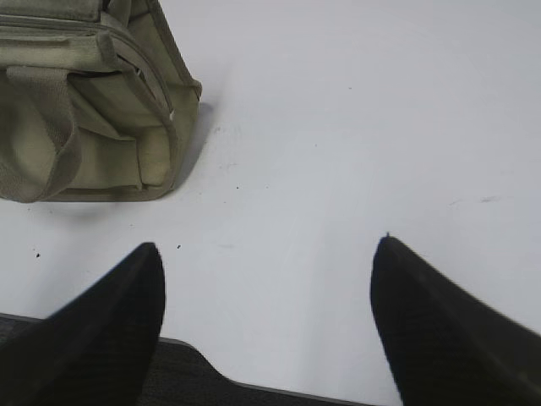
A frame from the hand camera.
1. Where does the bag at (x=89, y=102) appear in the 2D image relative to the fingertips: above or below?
Above
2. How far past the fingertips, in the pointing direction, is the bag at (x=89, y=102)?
0.243 m
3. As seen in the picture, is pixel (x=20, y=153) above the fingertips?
Yes
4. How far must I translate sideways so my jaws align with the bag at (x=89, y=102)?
Left by 0.142 m
